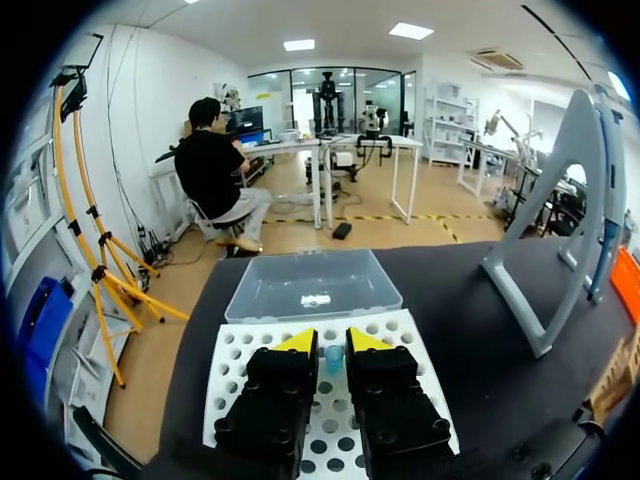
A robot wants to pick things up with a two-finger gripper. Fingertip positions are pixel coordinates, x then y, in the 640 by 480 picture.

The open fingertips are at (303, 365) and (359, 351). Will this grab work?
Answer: Yes

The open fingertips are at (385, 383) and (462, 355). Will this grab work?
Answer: No

